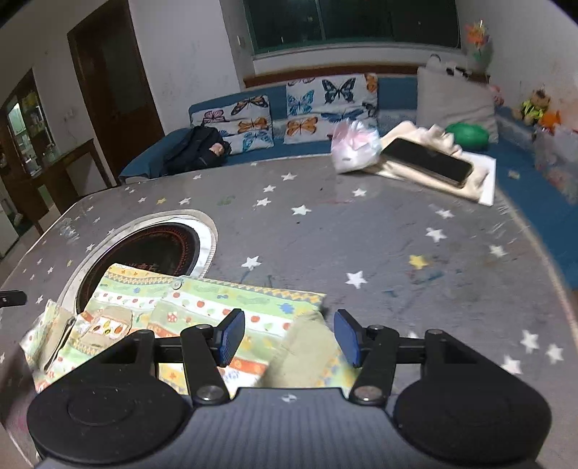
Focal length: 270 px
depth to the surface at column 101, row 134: 2.05 meters
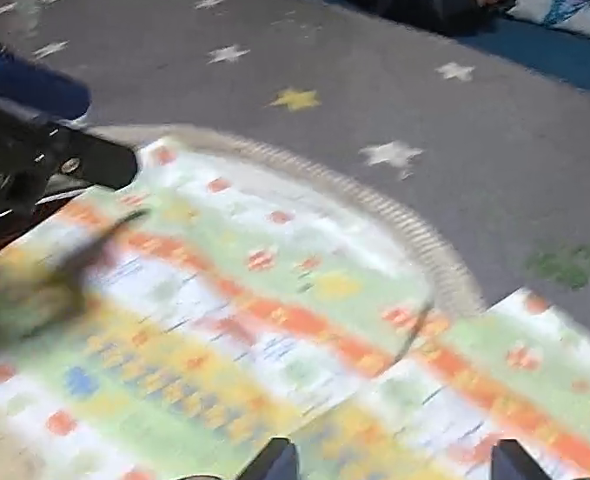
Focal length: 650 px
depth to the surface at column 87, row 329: 0.22 meters
